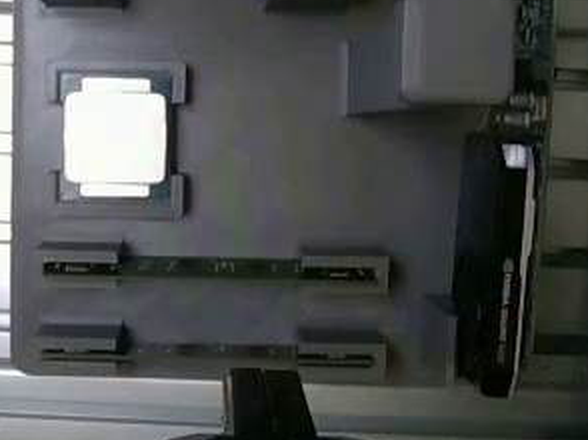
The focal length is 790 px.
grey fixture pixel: (223, 63)
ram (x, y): (211, 353)
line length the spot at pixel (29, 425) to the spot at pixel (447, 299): 19 cm
